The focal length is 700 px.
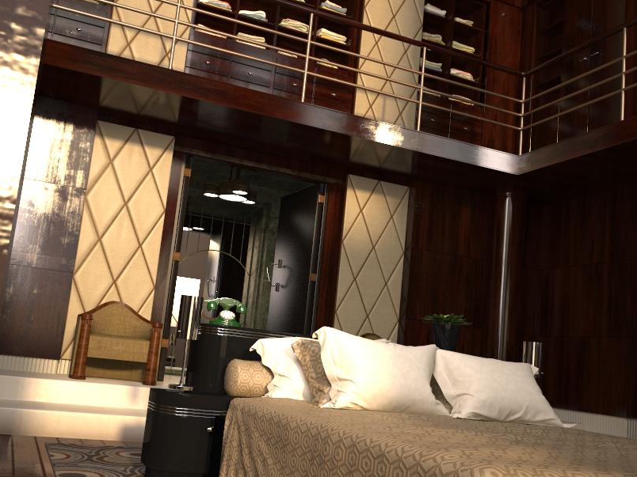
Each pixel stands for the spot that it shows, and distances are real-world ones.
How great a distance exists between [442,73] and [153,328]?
3.72 metres

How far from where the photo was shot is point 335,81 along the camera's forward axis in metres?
5.22

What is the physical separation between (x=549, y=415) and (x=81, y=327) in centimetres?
298

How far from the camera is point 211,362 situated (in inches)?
121

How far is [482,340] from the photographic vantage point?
19.7 ft

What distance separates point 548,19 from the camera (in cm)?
695

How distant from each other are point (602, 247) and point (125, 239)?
3.83 meters

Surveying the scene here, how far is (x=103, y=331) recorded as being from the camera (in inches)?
191

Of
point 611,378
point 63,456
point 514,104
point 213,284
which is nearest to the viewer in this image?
point 63,456

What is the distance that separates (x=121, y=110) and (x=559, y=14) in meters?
4.35

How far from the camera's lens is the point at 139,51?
5.35 meters

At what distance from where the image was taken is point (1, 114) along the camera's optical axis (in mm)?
614

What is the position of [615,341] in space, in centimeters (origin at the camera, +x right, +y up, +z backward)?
(233, -81, -560)

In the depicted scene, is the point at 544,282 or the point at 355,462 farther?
the point at 544,282

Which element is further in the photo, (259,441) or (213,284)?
(213,284)

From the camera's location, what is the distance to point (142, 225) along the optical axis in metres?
5.20

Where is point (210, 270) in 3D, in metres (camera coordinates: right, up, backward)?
(-1.14, -0.34, -7.35)

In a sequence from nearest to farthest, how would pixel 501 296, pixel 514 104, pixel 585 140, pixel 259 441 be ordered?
pixel 259 441
pixel 585 140
pixel 501 296
pixel 514 104

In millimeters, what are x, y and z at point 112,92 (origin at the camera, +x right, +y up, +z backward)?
(-1404, 991, -4745)

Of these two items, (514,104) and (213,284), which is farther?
(213,284)

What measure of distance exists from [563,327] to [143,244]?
3.62 meters

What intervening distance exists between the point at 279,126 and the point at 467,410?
118 inches

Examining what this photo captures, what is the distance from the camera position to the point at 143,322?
493cm
